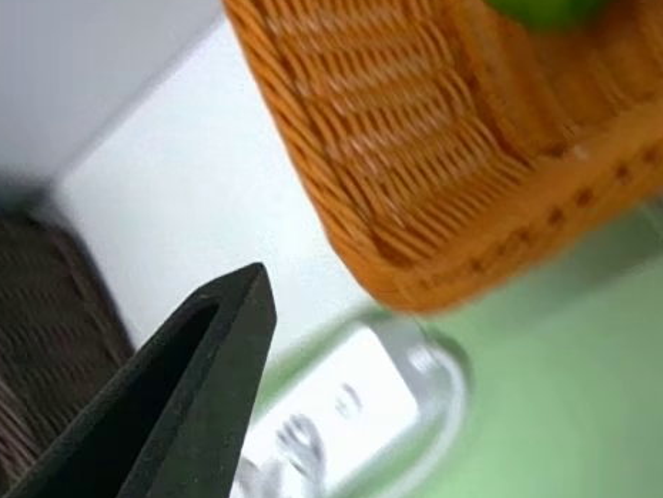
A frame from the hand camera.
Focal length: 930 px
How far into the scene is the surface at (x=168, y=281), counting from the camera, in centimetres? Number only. 52.2
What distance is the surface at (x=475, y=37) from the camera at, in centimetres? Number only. 37.4
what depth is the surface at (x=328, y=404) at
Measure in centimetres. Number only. 40.6
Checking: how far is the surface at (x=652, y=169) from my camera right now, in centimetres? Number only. 24.9
